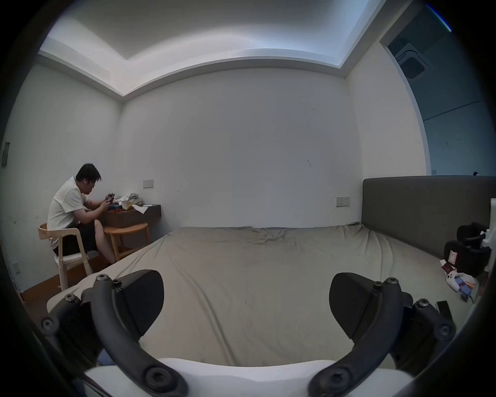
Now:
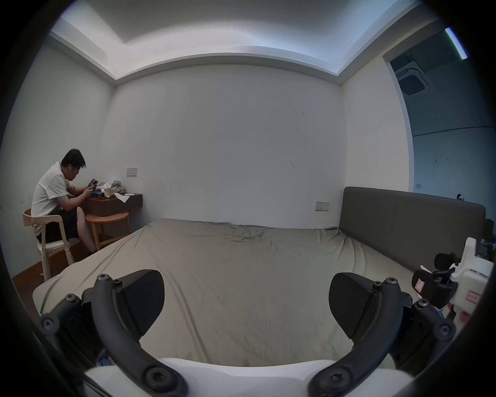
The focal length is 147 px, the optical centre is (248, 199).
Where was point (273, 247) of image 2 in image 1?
[298, 247]
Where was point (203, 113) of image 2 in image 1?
[214, 120]
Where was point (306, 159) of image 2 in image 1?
[322, 156]
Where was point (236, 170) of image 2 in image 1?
[253, 173]
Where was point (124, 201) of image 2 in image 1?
[142, 212]
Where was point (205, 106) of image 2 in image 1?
[215, 113]
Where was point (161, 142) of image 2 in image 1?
[175, 152]
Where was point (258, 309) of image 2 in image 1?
[289, 310]
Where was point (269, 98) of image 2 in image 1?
[277, 99]
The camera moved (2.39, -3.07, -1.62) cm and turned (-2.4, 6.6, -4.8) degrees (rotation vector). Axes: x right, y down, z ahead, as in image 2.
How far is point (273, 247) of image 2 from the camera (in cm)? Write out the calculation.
Match in image 1: (298, 247)
Lens distortion: small
Corrected for the turn = (298, 247) rotated by (2.4, -6.6, 4.8) degrees = (276, 242)
Shift in y = 242 - 247 = -5 px, too small to triangulate
Estimated depth ≈ 99.7 cm
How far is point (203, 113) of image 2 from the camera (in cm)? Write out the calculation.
Match in image 1: (214, 120)
Lens distortion: too large to triangulate
Estimated depth ≈ 131.7 cm
